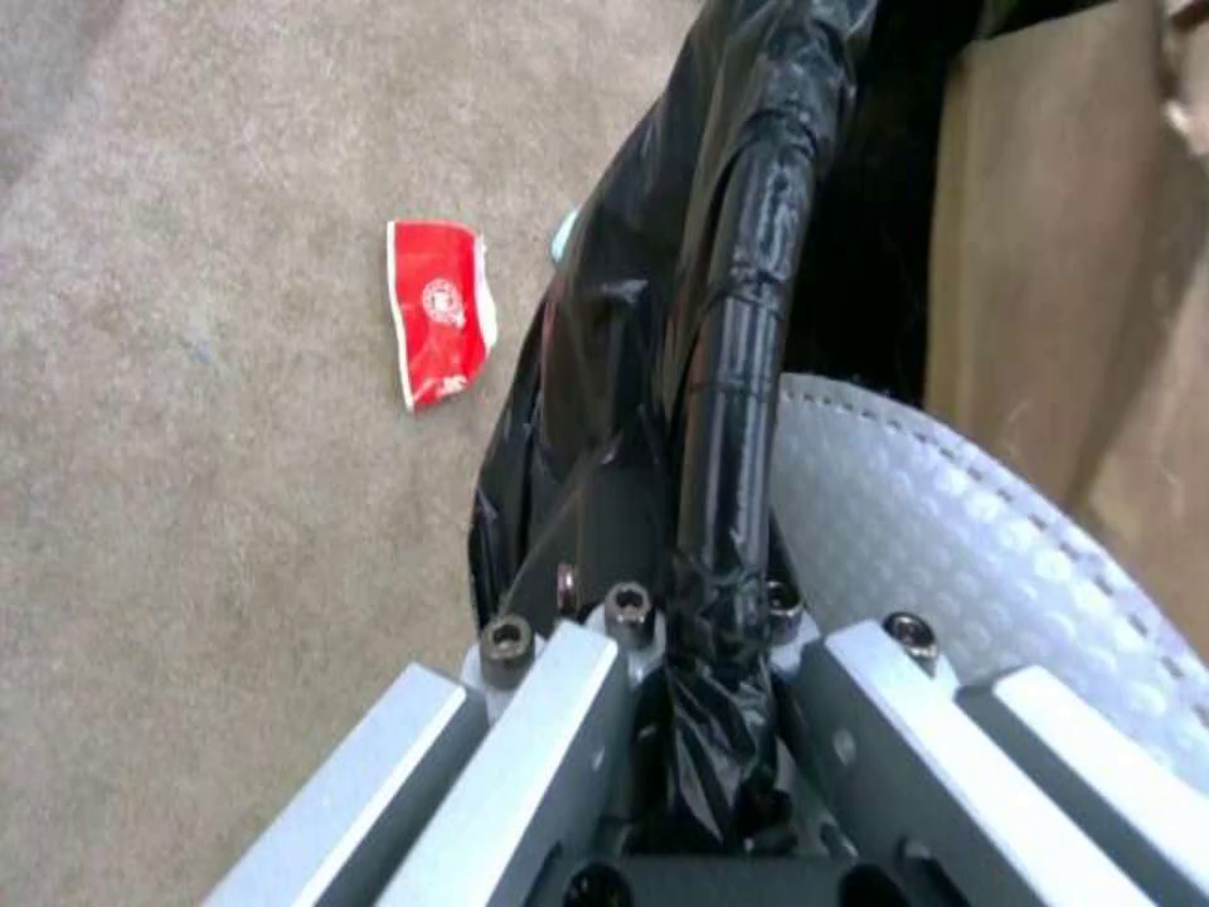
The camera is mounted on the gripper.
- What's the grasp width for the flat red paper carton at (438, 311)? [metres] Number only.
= 0.102
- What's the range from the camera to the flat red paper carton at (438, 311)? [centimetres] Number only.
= 63.4
